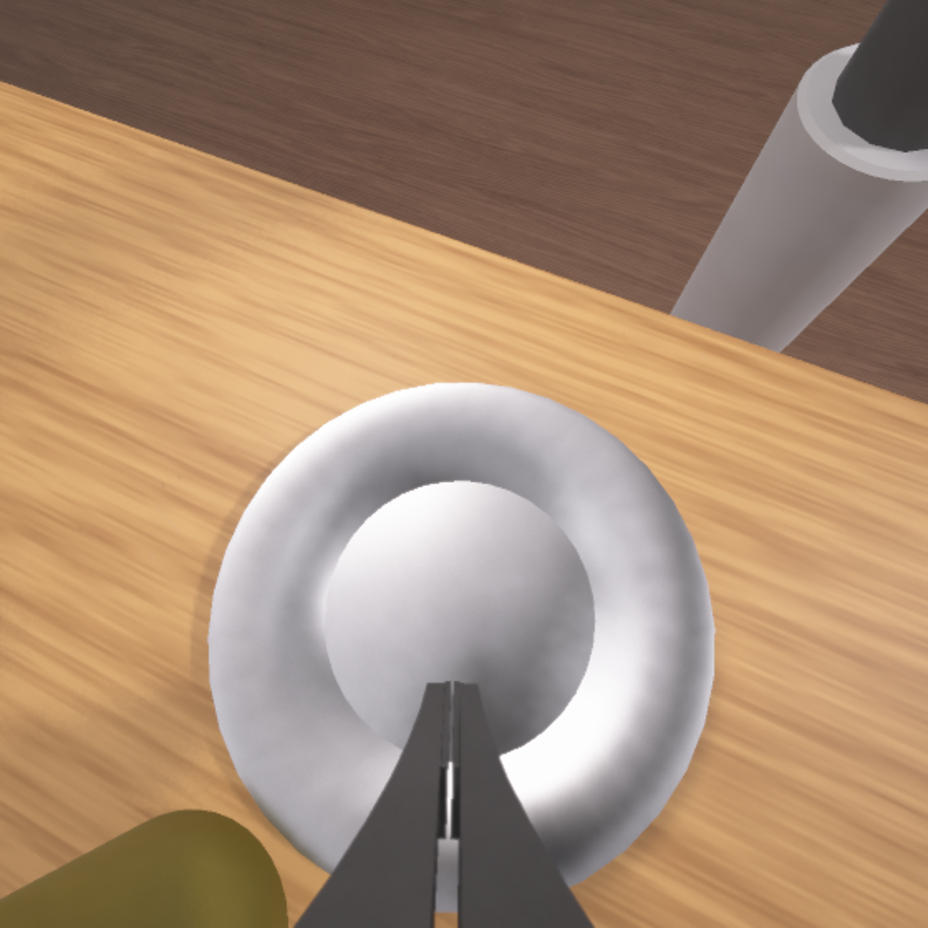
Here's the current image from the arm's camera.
Relative to the gripper's current aim, how far over and up or down is the spot at pixel <204, 471> (centimetres)?
Left by 11.1 centimetres; up by 4.0 centimetres.
Relative to the gripper's current aim, how far over and up or down is the spot at pixel <2, 832> (centimetres)?
Left by 16.6 centimetres; down by 8.6 centimetres.
Relative to the gripper's current aim, how far over and up or down is the spot at pixel <507, 333> (centimetres)?
Right by 2.4 centimetres; up by 10.2 centimetres.
